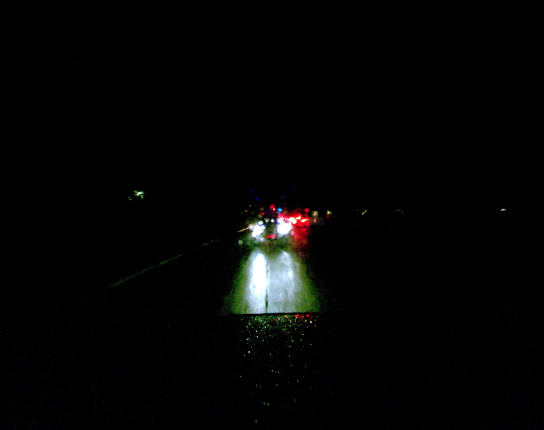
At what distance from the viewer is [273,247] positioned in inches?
414

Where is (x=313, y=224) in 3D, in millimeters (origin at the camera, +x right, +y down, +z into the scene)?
(6572, 1271, 31340)

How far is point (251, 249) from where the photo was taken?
33.3 feet

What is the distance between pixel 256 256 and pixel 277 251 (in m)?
1.34

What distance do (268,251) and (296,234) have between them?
7861 millimetres

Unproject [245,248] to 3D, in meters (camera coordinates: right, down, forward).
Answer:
(-1.51, 1.71, 10.60)

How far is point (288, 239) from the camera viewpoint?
1405cm

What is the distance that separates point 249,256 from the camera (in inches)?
330

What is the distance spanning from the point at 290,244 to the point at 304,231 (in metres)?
8.94

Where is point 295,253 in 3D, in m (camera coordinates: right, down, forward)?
(1.04, 1.64, 8.68)

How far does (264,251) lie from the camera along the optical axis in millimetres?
9338

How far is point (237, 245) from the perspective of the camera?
11.9 m

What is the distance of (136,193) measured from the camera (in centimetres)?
3342

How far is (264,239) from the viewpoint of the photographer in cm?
1063

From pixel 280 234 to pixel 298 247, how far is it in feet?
5.46

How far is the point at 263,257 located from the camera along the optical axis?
26.3 ft
